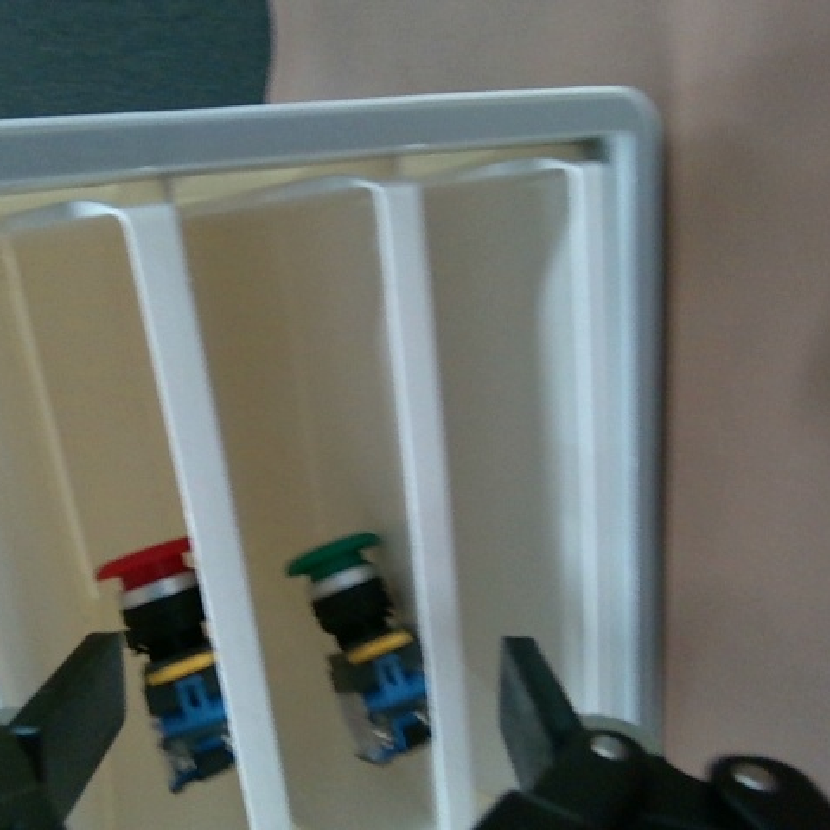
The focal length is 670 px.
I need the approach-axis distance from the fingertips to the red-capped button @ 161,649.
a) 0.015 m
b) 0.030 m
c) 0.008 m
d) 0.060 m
d
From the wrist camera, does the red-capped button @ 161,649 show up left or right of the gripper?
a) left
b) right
a
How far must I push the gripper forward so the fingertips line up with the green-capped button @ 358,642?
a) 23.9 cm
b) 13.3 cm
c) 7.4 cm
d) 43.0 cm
c
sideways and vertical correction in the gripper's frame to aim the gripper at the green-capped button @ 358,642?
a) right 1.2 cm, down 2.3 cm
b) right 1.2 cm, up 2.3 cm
a
